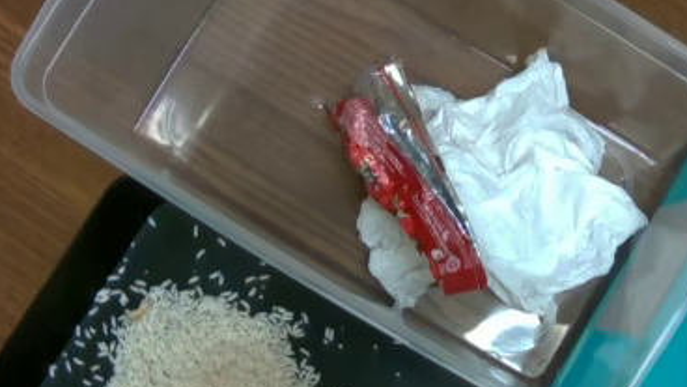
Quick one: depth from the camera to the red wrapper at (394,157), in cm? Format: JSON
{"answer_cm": 32.4}
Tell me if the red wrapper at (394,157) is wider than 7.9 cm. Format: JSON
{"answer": false}
